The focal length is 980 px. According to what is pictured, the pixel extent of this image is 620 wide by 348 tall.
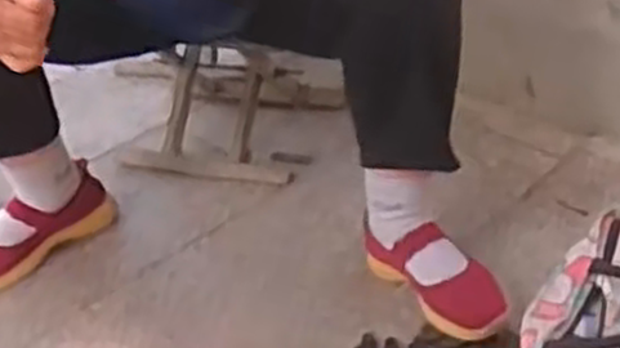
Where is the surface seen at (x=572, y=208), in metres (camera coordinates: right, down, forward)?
(0.347, 0.045, 1.284)

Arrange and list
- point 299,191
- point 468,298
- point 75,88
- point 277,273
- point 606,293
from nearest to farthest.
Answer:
1. point 606,293
2. point 468,298
3. point 277,273
4. point 299,191
5. point 75,88

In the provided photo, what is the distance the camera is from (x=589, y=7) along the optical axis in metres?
1.34

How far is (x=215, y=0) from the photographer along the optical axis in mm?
1209

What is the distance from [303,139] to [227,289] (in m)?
0.33

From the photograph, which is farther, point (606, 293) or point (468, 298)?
point (468, 298)

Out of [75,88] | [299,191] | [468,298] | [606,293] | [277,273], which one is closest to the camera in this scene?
[606,293]

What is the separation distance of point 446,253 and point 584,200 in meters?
0.26

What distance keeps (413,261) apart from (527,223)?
20.2 cm

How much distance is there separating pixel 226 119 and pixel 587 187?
0.57 m

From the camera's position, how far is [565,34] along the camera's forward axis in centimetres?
141.1

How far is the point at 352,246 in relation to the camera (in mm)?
1288

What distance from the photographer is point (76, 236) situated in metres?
1.37

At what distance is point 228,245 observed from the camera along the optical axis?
1343 mm

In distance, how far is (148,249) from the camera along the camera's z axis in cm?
135.1

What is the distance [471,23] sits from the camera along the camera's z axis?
146.2 cm

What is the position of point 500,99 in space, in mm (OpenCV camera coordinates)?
(294, -114, 1492)

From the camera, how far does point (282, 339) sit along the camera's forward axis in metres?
1.17

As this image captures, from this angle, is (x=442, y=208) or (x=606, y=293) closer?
(x=606, y=293)

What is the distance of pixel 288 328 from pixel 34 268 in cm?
37.3

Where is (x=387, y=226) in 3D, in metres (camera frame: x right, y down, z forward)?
(0.092, 0.061, 1.162)

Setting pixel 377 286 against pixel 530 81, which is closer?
pixel 377 286

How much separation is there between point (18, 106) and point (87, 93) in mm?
524
